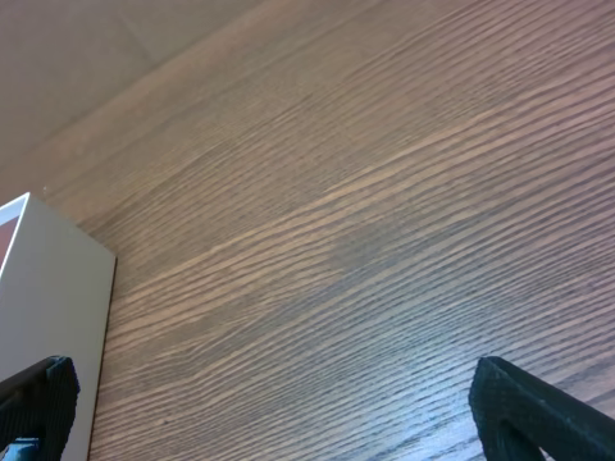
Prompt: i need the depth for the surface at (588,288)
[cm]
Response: 20.0 cm.

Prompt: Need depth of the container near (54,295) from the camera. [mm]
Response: 267 mm.

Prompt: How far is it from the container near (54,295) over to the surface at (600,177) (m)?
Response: 0.334 m.

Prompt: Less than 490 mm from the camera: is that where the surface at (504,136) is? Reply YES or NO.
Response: YES.

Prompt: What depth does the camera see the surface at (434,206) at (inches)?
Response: 10.1 in.

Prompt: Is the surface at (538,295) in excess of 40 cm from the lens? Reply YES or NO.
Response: NO.

